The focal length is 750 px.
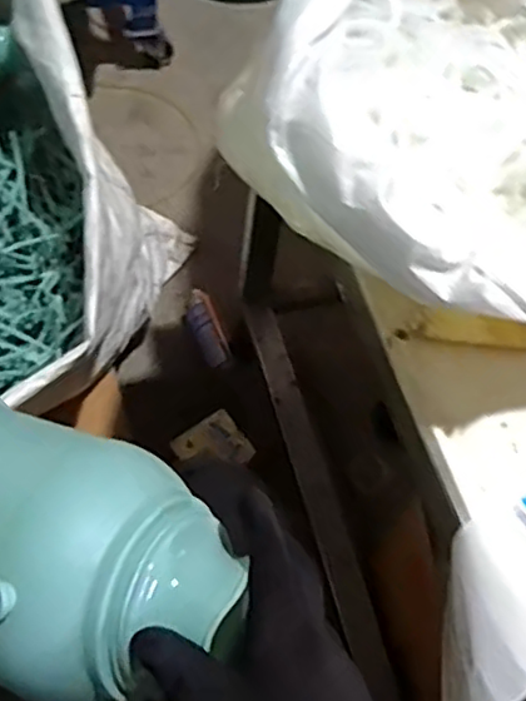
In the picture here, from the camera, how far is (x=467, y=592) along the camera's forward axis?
1.791ft

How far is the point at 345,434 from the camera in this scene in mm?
1233

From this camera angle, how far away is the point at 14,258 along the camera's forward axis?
0.89 m

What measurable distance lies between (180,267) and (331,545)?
62.6 centimetres

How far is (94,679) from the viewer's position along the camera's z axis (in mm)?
391

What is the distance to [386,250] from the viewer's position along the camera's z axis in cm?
50.3

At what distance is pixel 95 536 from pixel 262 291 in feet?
2.75

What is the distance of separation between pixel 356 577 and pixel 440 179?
23.17 inches

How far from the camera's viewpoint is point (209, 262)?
1418 mm

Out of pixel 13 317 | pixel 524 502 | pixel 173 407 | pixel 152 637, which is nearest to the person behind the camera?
pixel 152 637

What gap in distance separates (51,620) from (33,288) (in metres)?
0.59

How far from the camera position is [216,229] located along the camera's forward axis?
54.24 inches

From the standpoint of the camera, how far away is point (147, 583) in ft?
1.26

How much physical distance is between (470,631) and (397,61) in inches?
17.05

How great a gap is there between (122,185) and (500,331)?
58.7 centimetres

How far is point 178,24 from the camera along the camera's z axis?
1.69 m

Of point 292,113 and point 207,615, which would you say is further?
point 292,113

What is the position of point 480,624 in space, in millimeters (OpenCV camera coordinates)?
(148, 187, 536)

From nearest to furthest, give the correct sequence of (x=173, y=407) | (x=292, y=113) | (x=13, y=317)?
(x=292, y=113)
(x=13, y=317)
(x=173, y=407)

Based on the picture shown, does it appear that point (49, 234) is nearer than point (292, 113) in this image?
No

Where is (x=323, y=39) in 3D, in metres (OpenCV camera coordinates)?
(0.043, -0.223, 0.533)

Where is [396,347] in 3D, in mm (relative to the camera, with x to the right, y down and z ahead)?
(113, -3, 651)

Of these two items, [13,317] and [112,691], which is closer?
[112,691]
